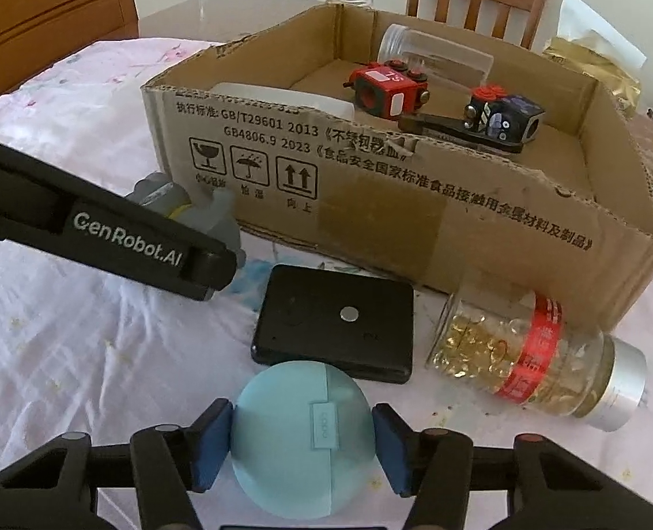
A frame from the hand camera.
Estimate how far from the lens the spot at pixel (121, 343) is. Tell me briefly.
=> 176 millimeters or so.
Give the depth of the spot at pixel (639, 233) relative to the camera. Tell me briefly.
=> About 133 millimeters from the camera.
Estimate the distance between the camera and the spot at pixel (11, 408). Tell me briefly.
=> Roughly 146 millimeters from the viewpoint.
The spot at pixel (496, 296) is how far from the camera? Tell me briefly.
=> Roughly 153 millimeters from the viewpoint.
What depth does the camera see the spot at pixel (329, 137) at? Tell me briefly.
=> 168 millimeters or so.
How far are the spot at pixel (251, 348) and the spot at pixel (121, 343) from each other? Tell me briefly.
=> 61 millimeters or so.
